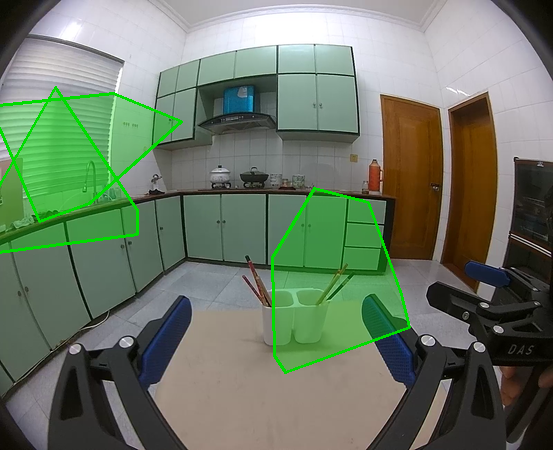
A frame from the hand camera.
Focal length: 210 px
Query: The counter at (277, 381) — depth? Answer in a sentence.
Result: It's roughly 0.36m from the lens.
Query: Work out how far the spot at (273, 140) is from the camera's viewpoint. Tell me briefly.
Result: Estimated at 2.28m.
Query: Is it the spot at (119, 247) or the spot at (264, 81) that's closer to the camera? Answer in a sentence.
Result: The spot at (119, 247) is in front.
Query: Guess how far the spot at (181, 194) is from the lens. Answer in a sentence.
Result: It's 2.07m away.
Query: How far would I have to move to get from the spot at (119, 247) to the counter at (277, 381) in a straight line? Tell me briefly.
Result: About 1.46m, straight-line.
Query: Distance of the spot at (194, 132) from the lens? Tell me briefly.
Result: Roughly 1.98m from the viewpoint.
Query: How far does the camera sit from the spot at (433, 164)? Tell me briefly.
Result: Looks like 1.98m.
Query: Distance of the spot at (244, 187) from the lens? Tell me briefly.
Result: Around 2.23m.
